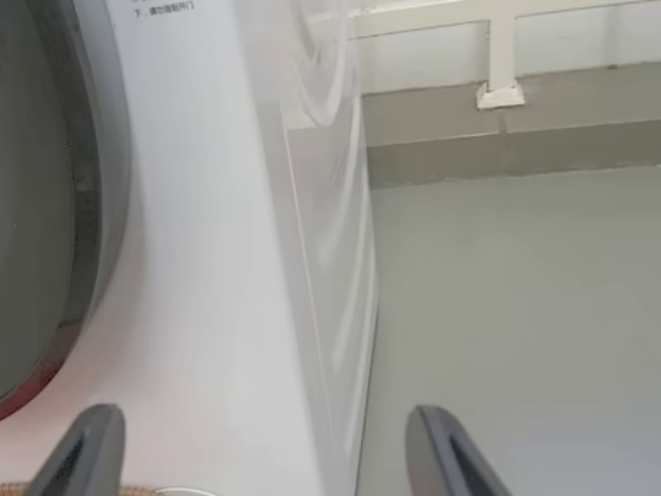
How far away does the spot at pixel 15,61 sit from the point where this was shot?
(a) 4.3 feet
(b) 1.1 feet
(c) 0.6 feet
(d) 2.2 feet
b
What is the depth value of the spot at pixel 587,3?
(a) 2.4 feet
(b) 14.0 feet
(c) 7.7 feet
(d) 4.3 feet
d
what depth is the spot at pixel 438,34 at
(a) 0.6 feet
(b) 2.4 feet
(c) 4.7 feet
(d) 1.2 feet
c
I need the depth offset of the spot at pixel 599,81 relative to the spot at pixel 526,321, please.
(a) 1.6 feet
(b) 5.6 feet
(c) 2.4 feet
(d) 3.7 feet
a
Estimate the camera's range to the spot at pixel 464,253.
(a) 3.6 feet
(b) 1.8 feet
a
